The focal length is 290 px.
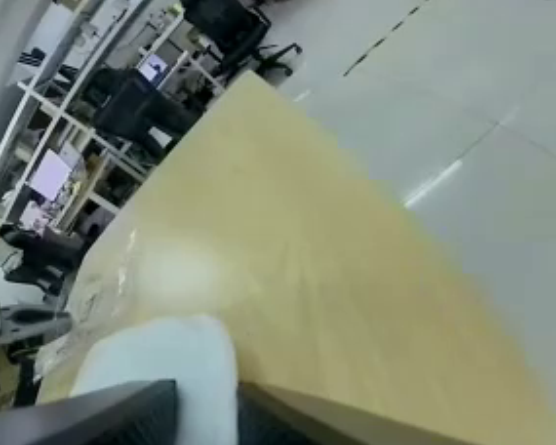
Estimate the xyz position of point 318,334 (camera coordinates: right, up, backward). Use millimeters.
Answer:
(22, -56, -144)

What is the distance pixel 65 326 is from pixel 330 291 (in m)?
0.415

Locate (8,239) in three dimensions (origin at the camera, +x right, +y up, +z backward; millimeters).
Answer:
(-2047, -109, -1674)

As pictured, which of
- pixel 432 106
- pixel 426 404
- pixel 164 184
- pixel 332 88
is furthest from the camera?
pixel 332 88

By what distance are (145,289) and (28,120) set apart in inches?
155.13

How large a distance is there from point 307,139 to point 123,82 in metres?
1.759

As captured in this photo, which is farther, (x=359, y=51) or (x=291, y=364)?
(x=359, y=51)

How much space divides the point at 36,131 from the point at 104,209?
1.954 m

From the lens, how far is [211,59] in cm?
266.2

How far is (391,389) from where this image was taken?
10.8cm

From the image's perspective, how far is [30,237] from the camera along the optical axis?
1822 millimetres

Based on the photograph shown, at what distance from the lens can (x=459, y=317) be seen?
11.1cm

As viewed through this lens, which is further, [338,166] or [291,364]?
[338,166]

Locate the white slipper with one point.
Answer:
[205, 397]

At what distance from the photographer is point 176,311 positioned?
0.235m

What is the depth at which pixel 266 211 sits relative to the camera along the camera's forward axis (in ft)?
0.765

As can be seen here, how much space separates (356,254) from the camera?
159mm

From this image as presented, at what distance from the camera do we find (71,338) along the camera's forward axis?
36.4 cm
